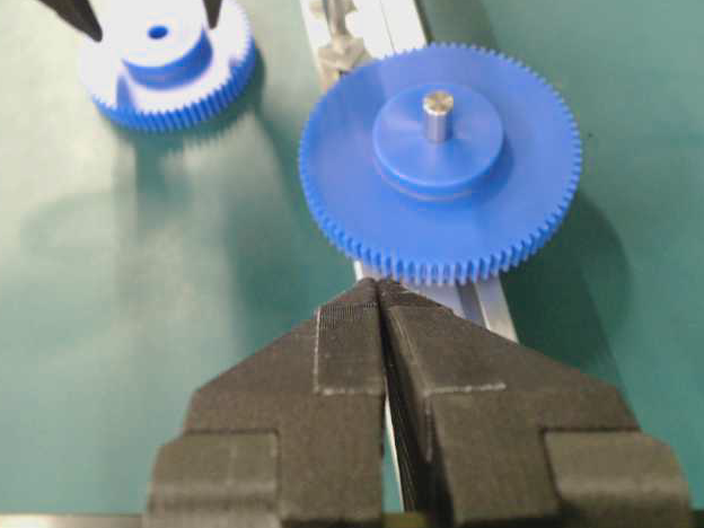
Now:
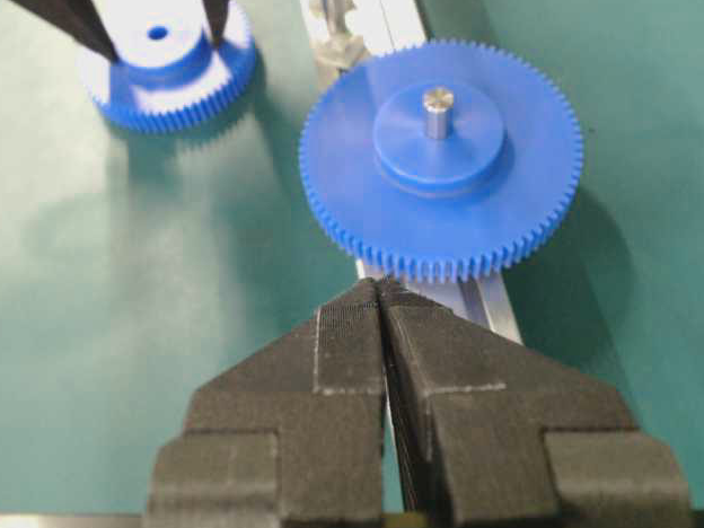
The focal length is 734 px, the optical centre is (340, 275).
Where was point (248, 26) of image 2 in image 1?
[248, 26]
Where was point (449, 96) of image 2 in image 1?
[449, 99]
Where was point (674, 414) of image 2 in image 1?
[670, 418]
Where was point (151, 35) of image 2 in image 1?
[151, 34]
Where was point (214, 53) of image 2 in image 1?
[214, 53]
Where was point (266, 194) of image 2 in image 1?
[266, 195]
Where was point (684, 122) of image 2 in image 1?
[682, 126]
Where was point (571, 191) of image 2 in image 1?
[569, 195]
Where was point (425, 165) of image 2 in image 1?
[425, 167]
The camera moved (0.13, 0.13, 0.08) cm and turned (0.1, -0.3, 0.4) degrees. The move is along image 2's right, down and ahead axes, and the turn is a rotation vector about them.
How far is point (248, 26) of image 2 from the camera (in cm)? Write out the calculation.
In image 1: (248, 26)
Lens distortion: small
Corrected for the turn = (248, 26) rotated by (-0.1, 0.3, -0.4) degrees = (250, 28)
Disparity in x = 250 - 248 = 2 px, too small to triangulate
Depth by eye ≈ 42.5 cm
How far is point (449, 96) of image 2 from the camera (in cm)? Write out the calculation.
In image 1: (449, 99)
Lens distortion: small
Corrected for the turn = (449, 99) rotated by (-0.1, 0.3, -0.4) degrees = (452, 99)
Disparity in x = 452 - 449 = 3 px, too small to triangulate
Depth by eye ≈ 29.7 cm
